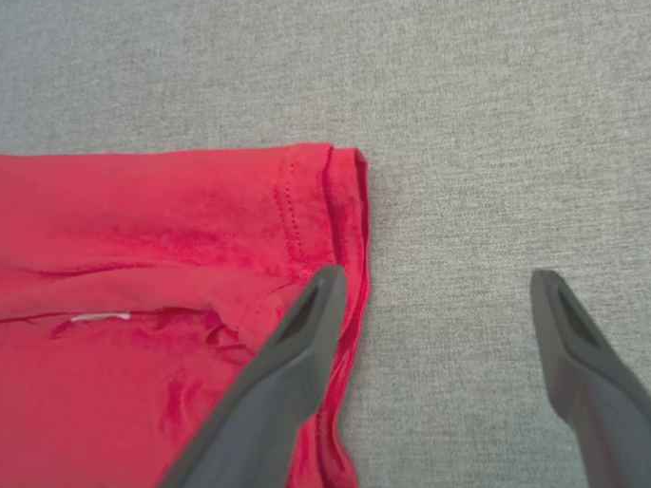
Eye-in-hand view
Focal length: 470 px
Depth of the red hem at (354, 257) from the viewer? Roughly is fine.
16cm
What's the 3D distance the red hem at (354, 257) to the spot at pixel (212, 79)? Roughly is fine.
11cm
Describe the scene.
A piece of red fabric with stitched edges lies folded on the left side of a grey, woven-looking surface. Two dark grey gripper fingers reach in from the bottom, one over the fabric and the other over the bare surface to the right.
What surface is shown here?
It is a plain grey surface with a woven, fabric-like texture.
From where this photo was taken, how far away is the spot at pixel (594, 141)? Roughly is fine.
15cm
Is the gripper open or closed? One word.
Open
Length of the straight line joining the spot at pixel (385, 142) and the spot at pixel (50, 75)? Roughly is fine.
18cm
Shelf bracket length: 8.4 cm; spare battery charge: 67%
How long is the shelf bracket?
The shelf bracket is 8.4 cm long.
